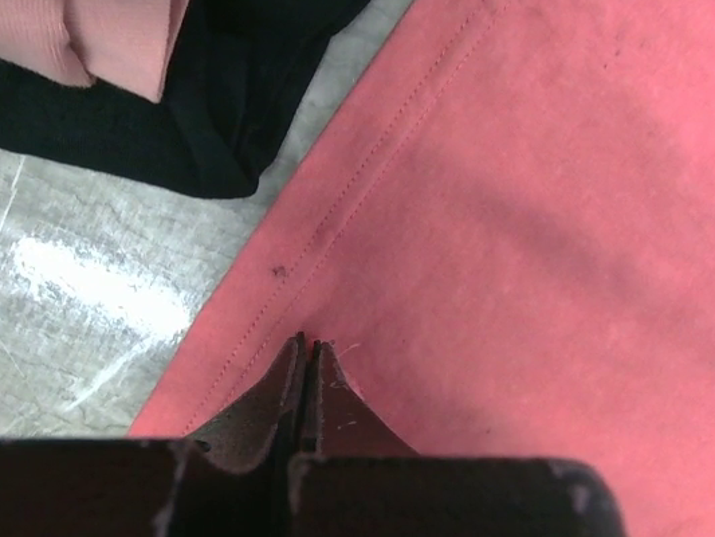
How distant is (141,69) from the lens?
0.093m

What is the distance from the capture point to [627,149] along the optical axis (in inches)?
6.35

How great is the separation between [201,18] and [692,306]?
0.560ft

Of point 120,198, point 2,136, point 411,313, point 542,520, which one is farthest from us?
point 411,313

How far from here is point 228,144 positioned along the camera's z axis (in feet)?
0.379

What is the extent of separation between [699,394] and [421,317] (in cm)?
10.5

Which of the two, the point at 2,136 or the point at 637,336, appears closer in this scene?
the point at 2,136

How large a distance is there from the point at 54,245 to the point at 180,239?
0.034 metres

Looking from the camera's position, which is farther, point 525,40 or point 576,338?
point 576,338

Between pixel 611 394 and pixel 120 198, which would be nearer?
pixel 120 198

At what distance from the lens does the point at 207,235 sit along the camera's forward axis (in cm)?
14.6

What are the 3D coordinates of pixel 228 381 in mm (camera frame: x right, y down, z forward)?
(-39, 34, 156)

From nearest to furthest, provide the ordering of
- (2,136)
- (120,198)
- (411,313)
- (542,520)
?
(542,520), (2,136), (120,198), (411,313)

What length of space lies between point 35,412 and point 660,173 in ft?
0.661

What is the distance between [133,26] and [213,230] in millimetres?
65

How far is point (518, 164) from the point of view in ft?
0.514

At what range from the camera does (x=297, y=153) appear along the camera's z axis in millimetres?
146

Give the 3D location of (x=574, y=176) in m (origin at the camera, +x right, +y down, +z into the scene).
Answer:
(0.065, -0.027, 0.160)

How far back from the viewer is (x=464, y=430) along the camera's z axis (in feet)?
0.566

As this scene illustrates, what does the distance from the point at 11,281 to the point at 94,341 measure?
0.028m

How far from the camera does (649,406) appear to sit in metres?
0.182

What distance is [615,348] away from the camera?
0.175 m

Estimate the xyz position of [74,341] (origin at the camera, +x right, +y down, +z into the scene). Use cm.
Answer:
(-8.2, 2.1, 14.6)
